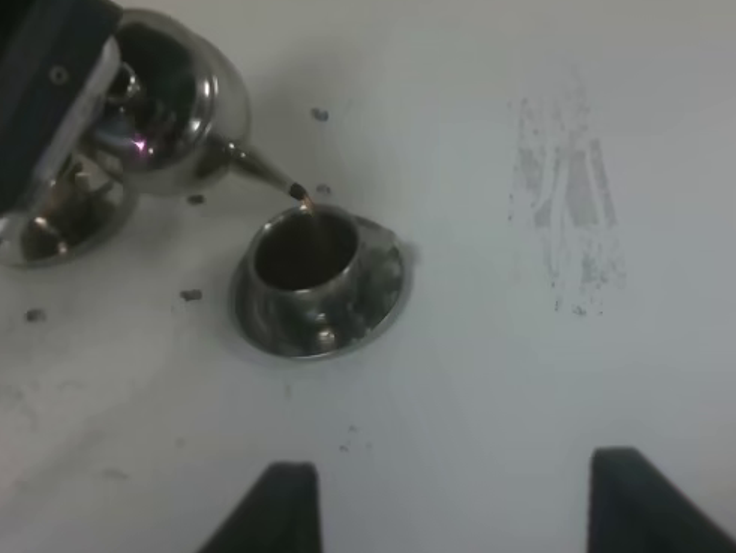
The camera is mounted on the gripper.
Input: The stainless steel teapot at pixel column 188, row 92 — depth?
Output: roughly 0.370 m
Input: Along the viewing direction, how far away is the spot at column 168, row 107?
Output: roughly 0.367 m
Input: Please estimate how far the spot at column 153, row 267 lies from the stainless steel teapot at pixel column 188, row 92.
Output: roughly 0.164 m
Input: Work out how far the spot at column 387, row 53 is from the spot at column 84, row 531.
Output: roughly 0.345 m
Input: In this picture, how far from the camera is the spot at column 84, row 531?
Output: roughly 0.415 m
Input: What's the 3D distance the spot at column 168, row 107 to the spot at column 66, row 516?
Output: roughly 0.194 m
